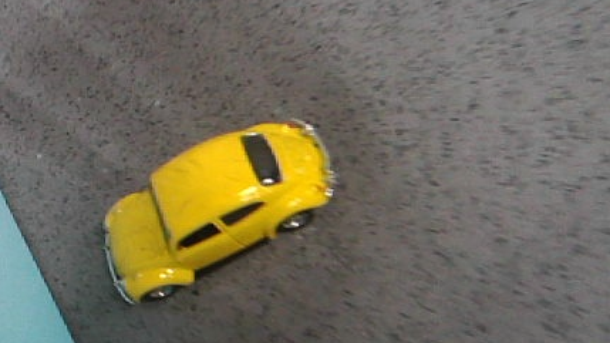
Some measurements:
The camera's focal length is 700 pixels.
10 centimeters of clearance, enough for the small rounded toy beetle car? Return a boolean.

true

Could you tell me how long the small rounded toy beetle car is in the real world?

11 centimeters

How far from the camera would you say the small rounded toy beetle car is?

28 centimeters

